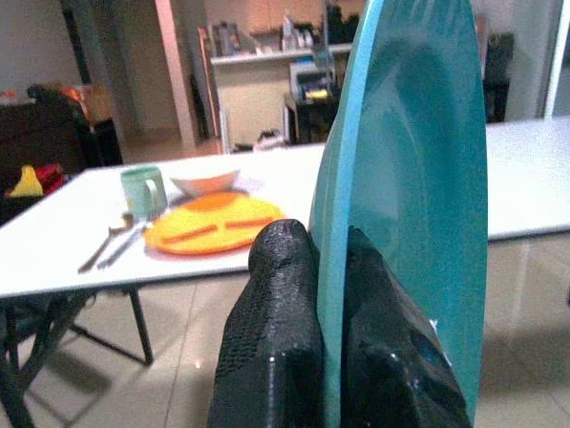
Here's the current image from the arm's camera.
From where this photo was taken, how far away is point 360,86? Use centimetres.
6.9 centimetres.
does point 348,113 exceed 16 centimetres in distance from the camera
No.
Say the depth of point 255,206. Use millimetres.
714 millimetres.
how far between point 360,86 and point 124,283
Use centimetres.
50.8 centimetres.
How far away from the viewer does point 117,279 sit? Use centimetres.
51.4 centimetres.
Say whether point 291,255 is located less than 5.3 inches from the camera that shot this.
Yes.
